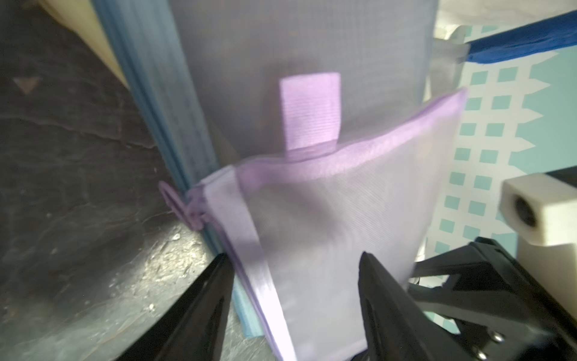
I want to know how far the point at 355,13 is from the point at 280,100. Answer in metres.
0.041m
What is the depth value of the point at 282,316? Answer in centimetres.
11.8cm
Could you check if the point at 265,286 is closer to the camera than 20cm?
Yes
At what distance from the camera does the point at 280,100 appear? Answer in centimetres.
7.2cm
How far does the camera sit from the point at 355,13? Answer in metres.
0.074m
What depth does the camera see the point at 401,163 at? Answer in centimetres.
9.6cm
